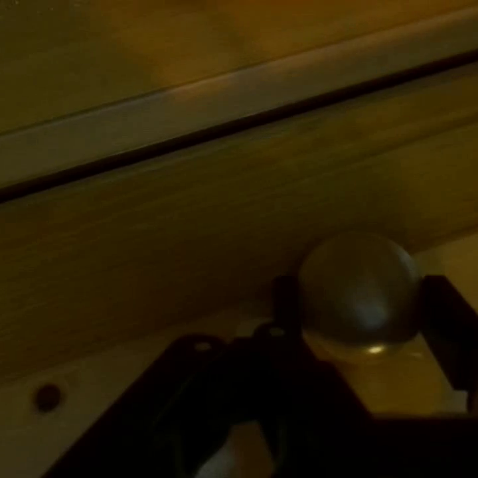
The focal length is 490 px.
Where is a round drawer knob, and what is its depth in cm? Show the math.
Location: (360, 284)
Edges: (354, 346), (363, 231)
Span in pixels = √((363 - 354)² + (346 - 231)²) = 115 px
Actual span ≈ 4.2 cm
Distance = focal length × actual span / span in pixels = 490 × 4.2 / 115 = 17.9 cm
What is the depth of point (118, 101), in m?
0.247
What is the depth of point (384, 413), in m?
0.165
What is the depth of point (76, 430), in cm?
16.1
